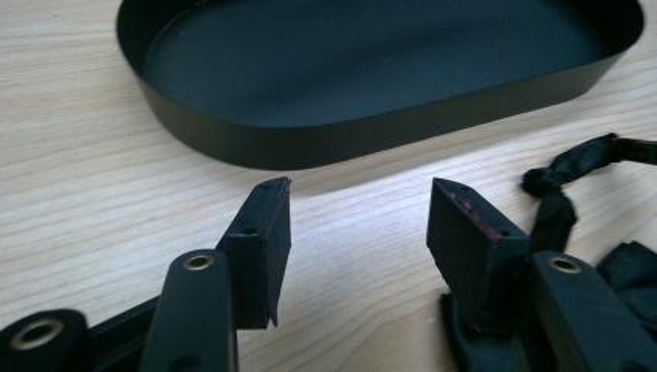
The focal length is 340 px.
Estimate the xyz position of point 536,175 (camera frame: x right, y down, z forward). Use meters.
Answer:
(0.096, -0.005, 0.155)

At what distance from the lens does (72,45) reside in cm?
18.7

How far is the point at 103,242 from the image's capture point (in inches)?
5.13

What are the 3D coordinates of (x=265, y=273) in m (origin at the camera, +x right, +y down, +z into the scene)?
(-0.013, 0.019, 0.072)

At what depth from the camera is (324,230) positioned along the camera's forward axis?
0.140 metres

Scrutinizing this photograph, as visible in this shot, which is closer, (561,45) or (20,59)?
(20,59)

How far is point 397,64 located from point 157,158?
0.139 meters

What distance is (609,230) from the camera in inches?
5.92

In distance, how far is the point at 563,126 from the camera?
184mm

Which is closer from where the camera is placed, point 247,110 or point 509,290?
point 509,290

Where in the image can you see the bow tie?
[577, 166]

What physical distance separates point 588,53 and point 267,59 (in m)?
0.208

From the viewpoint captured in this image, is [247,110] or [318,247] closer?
[318,247]

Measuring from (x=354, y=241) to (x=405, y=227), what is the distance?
0.077 ft

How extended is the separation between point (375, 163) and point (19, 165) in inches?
6.20

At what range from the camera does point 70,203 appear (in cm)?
13.8

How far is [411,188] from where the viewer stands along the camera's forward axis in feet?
0.508

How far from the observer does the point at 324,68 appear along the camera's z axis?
0.189m
